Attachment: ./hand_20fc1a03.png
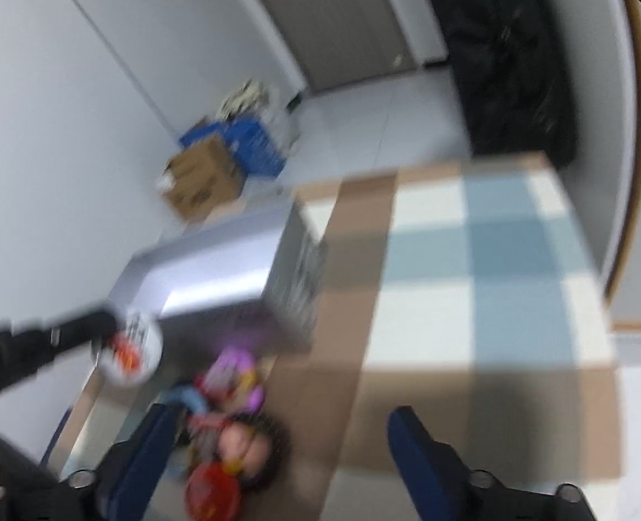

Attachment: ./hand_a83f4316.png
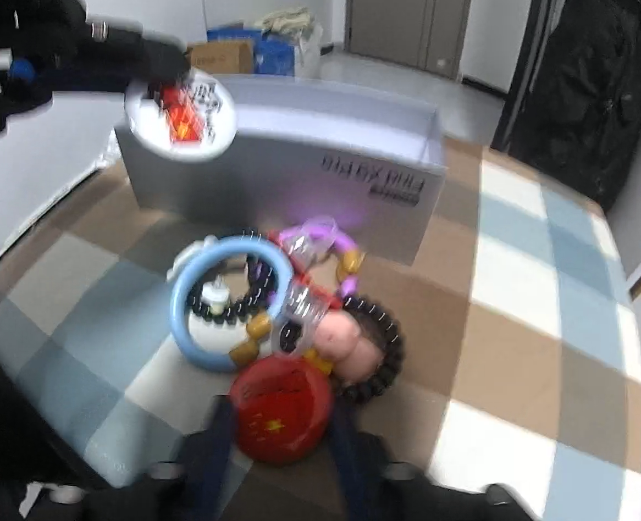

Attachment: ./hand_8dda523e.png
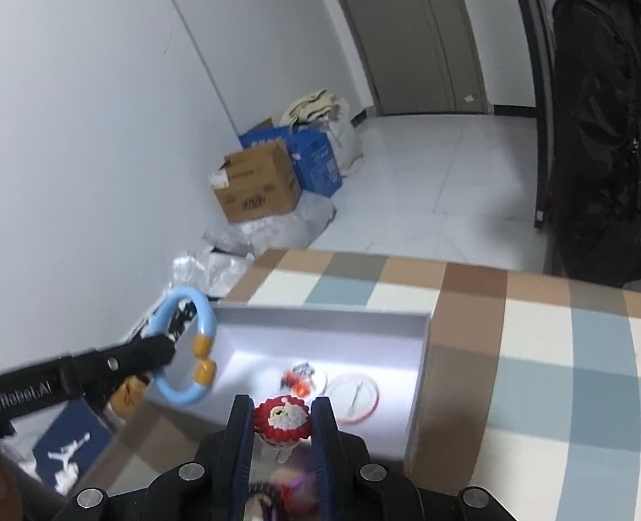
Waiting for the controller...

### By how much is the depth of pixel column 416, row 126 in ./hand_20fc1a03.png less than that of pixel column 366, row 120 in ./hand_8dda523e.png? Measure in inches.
39.1 in

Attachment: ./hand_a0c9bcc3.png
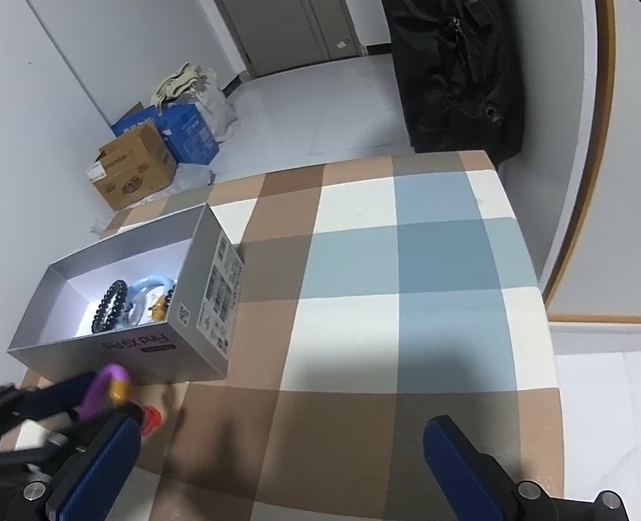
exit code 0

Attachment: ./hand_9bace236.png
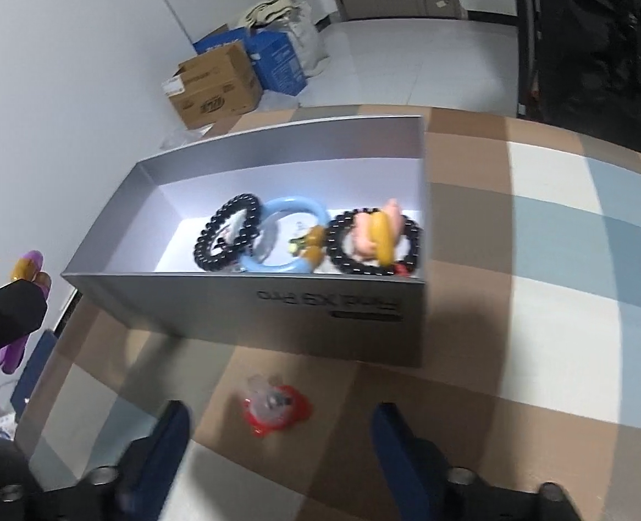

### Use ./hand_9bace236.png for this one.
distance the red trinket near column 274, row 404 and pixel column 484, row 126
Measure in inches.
9.6 in

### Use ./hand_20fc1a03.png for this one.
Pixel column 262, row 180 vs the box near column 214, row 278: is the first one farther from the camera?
Yes

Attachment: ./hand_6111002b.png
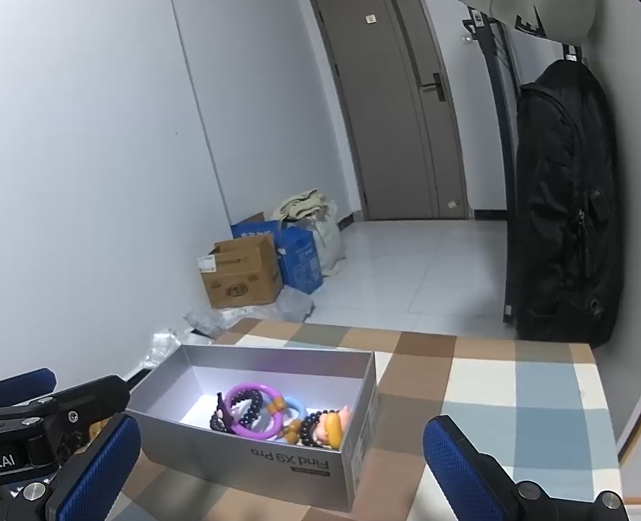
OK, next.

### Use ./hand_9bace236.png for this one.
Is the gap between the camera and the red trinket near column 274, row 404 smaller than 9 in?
Yes

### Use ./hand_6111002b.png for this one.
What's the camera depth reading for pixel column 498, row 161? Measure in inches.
81.9 in

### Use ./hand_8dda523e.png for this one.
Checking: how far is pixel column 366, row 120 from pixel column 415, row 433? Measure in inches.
99.3 in

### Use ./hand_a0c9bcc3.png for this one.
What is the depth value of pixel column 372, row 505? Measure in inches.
4.7 in

